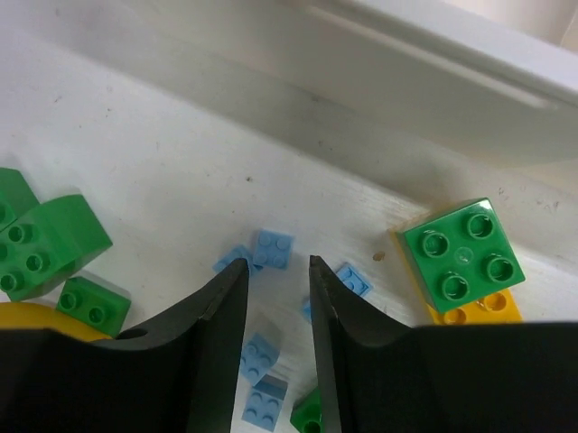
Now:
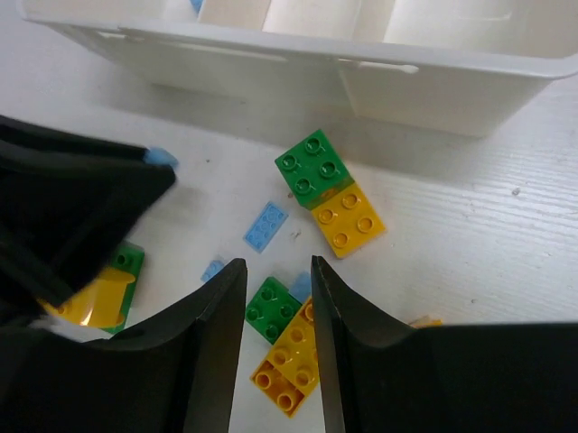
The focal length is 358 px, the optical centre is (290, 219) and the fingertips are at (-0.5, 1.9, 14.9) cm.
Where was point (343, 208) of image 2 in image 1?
[479, 309]
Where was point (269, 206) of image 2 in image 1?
[345, 269]
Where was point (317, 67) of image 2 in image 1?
out of view
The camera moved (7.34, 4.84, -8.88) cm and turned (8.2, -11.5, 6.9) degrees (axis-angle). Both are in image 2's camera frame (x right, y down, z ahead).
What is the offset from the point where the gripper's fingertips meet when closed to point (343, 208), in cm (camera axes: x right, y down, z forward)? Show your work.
Match in image 1: (479, 309)
Lens distortion: small
Without the rotation = (479, 309) rotated by (-8.2, 11.5, -6.9) degrees = (612, 351)
Disparity in x = 612 - 343 = 269 px
Pixels from centre = 612 - 290 = 322 px
Depth = (focal length × move right - pixels from centre × move ahead) / disparity = (358 × 7.34 - 322 × (-8.88)) / 269 = (2627.72 - (-2859.36)) / 269 = 5487.08 / 269 = 20.4 cm
Right of the camera = (x - centre x) × depth / focal length = (343 - 290) × 20.4 / 358 = 3.0 cm
Down from the camera = (y - centre y) × depth / focal length = (208 - 219) × 20.4 / 358 = -0.6 cm
From the fingertips = (right, down, depth) - fingertips = (3.0, -0.6, 20.4) - (-0.5, 1.9, 14.9) = (3.5, -2.5, 5.5) cm
Between the fingers? no
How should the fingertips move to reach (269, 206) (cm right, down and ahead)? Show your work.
Match in image 1: (345, 269)
Lens distortion: small
Without the rotation = (345, 269) rotated by (-8.2, 11.5, -6.9) degrees = (434, 315)
Disparity in x = 434 - 269 = 165 px
Pixels from centre = 434 - 290 = 144 px
Depth = (focal length × move right - pixels from centre × move ahead) / disparity = (358 × 7.34 - 144 × (-8.88)) / 165 = (2627.72 - (-1278.72)) / 165 = 3906.44 / 165 = 23.7 cm
Right of the camera = (x - centre x) × depth / focal length = (269 - 290) × 23.7 / 358 = -1.4 cm
Down from the camera = (y - centre y) × depth / focal length = (206 - 219) × 23.7 / 358 = -0.9 cm
From the fingertips = (right, down, depth) - fingertips = (-1.4, -0.9, 23.7) - (-0.5, 1.9, 14.9) = (-0.9, -2.8, 8.8) cm
Between the fingers? no
